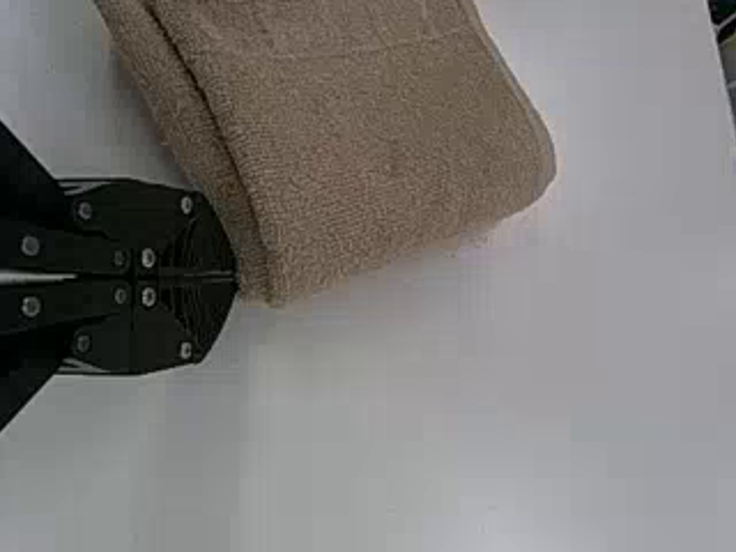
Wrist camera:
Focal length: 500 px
Please tell me the depth of the spot at 217,366 as seen from the camera. (in millimetres)
About 209 millimeters
distance from the spot at 217,366 to the spot at 716,419? (in millimetres)
About 327 millimeters
How much distance separates the camera from the spot at 258,219? (in millimetres)
About 189 millimeters
depth of the spot at 47,67 relative to the spot at 10,516, how much more
(in millimetres)
About 40 millimeters
Depth-wise, which is further back, the spot at 716,419 or the spot at 385,120?
The spot at 716,419
i need the depth for the spot at 392,424
(in millimetres)
About 232 millimeters
